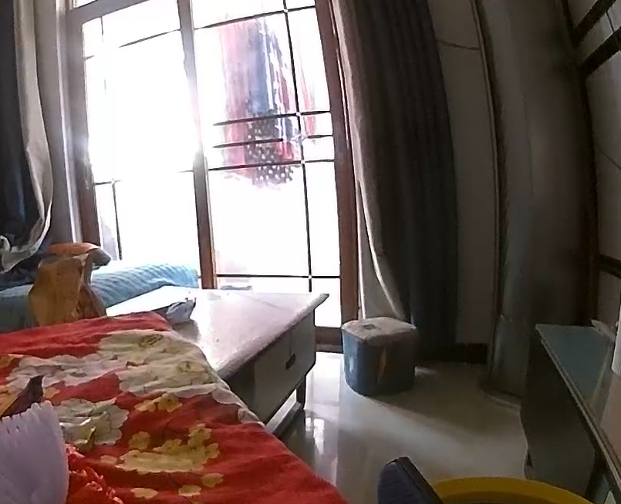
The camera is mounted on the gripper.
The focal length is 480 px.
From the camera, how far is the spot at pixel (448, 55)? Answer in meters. 1.965 meters
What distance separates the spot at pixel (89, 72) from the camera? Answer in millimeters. 2684 millimeters
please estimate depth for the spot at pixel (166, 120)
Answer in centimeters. 263.4 centimeters
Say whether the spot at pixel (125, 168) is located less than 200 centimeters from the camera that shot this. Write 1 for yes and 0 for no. 0
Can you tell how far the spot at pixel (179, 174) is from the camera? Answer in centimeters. 266.2 centimeters
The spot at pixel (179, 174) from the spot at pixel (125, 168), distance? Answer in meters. 0.383 meters
